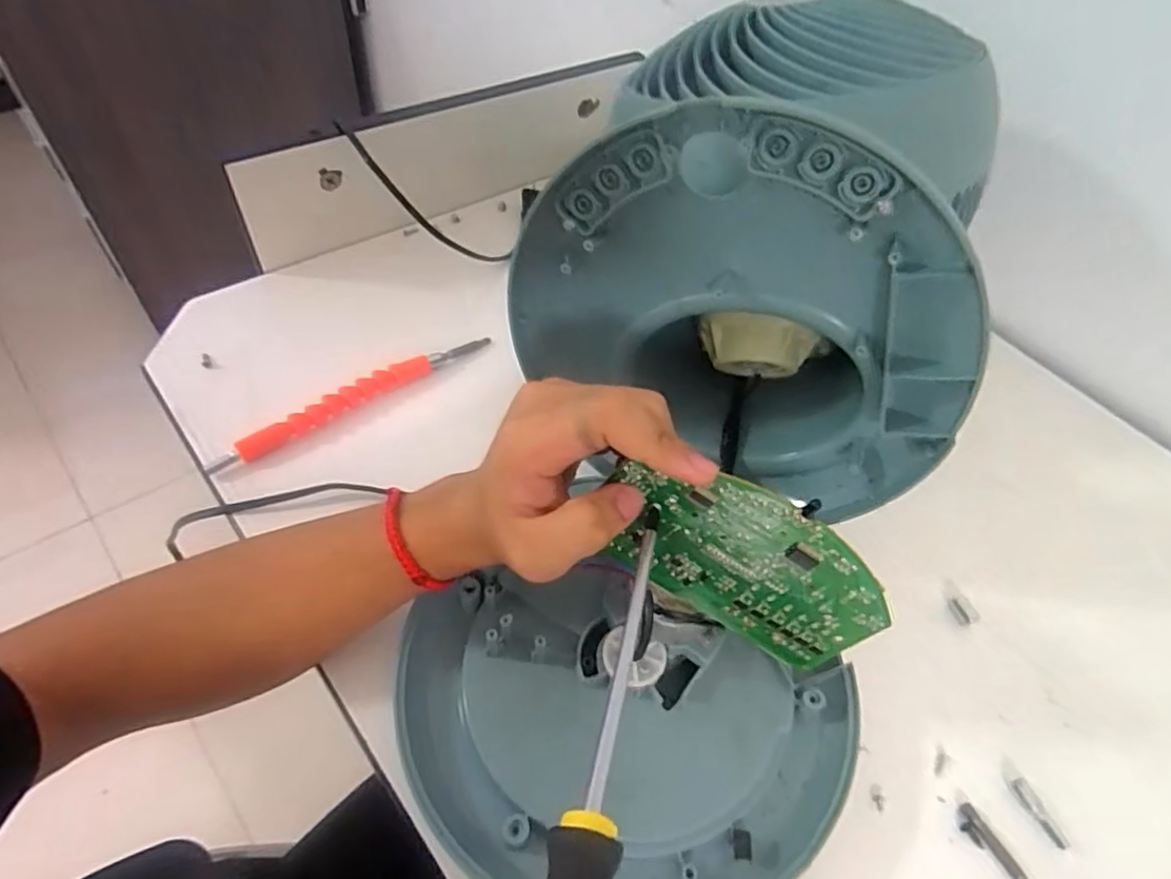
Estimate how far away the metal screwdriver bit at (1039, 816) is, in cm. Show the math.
Edge pixels: (1013, 777), (1065, 850)
True size ≈ 4.7 cm
Size in pixels = √((1065 - 1013)² + (850 - 777)²) = 90 px
Focal length ≈ 660 px
Distance from the camera = focal length × true size / size in pixels = 660 × 4.7 / 90 = 34.5 cm
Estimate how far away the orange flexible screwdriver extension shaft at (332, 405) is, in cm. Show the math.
Edge pixels: (209, 475), (486, 337)
True size ≈ 21.5 cm
Size in pixels = √((486 - 209)² + (475 - 337)²) = 309 px
Distance from the camera = focal length × true size / size in pixels = 660 × 21.5 / 309 = 45.9 cm
